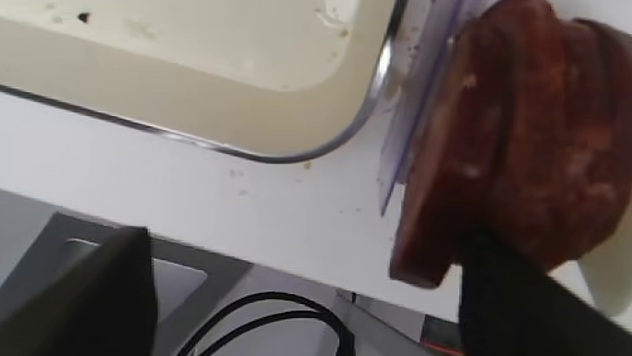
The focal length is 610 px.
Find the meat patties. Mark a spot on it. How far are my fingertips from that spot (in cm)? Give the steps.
Where the fingertips would meet: pixel (307, 276), depth ≈ 11.9 cm
Meat patties: pixel (532, 139), depth ≈ 11.8 cm
Forward = object depth - fingertip depth = 11.8 - 11.9 = -0.1 cm
Right of the fingertips ≈ 4.3 cm
Down from the fingertips ≈ -2.7 cm
Distance = √(forward² + right² + down²) = √((-0.1)² + 4.3² + (-2.7)²) = 5.1 cm
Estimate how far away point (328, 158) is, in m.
0.200
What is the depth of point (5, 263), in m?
0.441
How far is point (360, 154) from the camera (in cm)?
19.7
